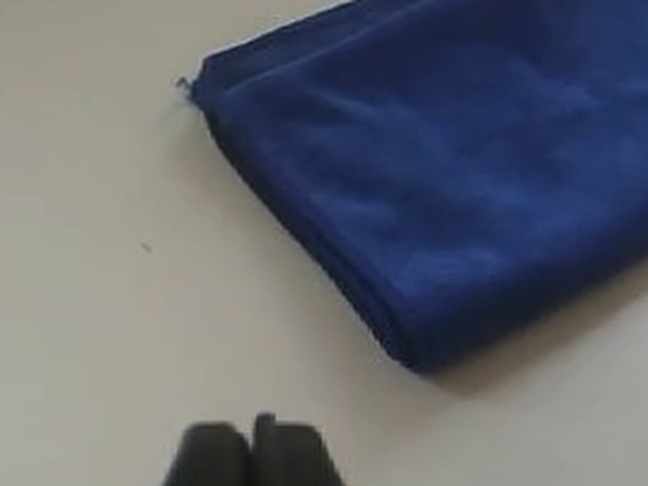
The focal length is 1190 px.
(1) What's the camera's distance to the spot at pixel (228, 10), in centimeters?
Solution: 54.3
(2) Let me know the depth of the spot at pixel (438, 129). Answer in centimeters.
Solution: 46.2
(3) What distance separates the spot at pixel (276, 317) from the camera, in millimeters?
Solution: 420
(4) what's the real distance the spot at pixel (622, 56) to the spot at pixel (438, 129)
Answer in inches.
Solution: 3.3
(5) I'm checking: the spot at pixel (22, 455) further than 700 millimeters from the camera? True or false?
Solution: false
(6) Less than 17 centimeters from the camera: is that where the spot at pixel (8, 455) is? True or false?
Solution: false
